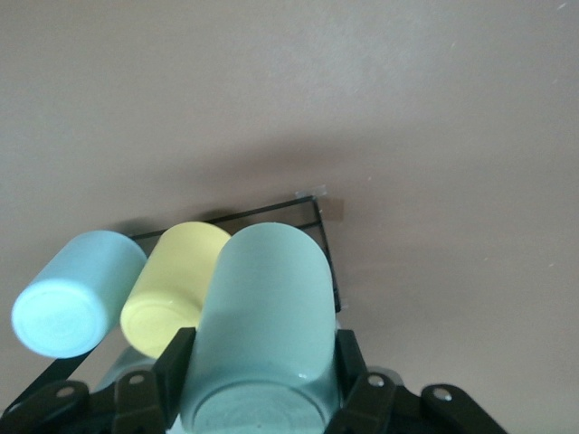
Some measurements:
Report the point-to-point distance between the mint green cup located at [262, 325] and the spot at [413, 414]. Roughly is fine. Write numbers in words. five centimetres
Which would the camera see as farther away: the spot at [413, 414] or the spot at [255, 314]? the spot at [255, 314]
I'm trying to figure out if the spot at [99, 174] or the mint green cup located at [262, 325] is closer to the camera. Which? the mint green cup located at [262, 325]
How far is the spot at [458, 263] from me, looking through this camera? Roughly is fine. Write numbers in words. thirty-six centimetres
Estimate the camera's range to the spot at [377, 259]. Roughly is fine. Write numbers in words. thirty-seven centimetres
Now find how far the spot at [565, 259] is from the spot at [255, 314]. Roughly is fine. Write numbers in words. thirty-seven centimetres
